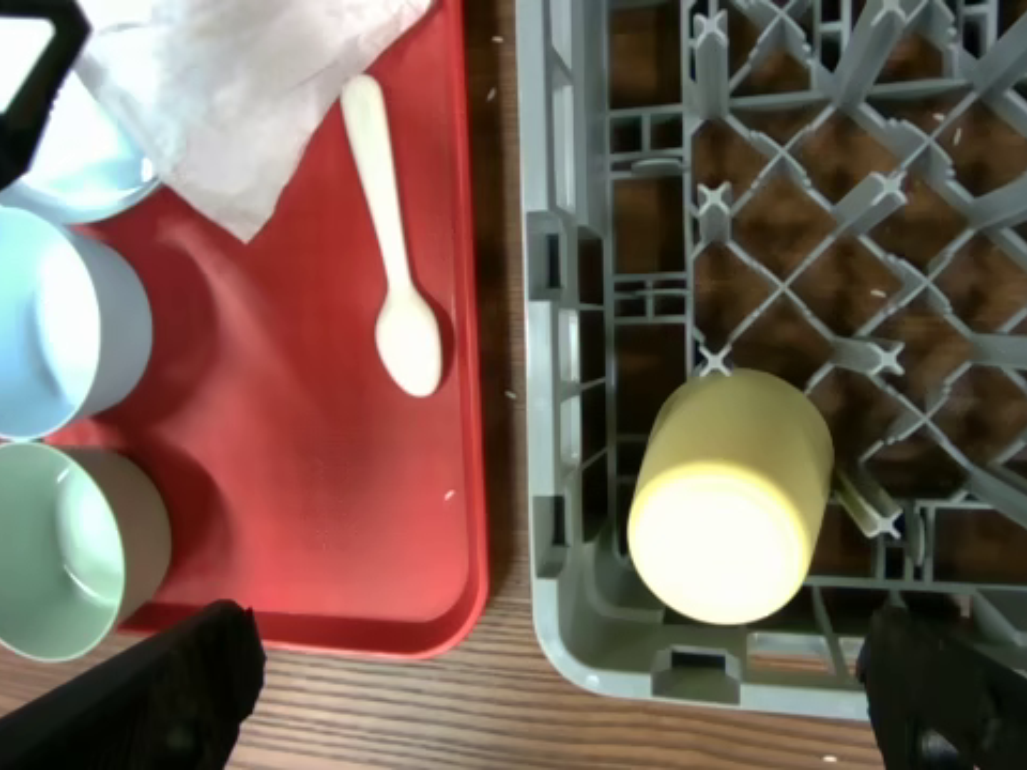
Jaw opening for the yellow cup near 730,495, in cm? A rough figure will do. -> 6
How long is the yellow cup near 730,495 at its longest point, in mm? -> 85
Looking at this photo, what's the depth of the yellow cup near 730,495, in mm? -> 211
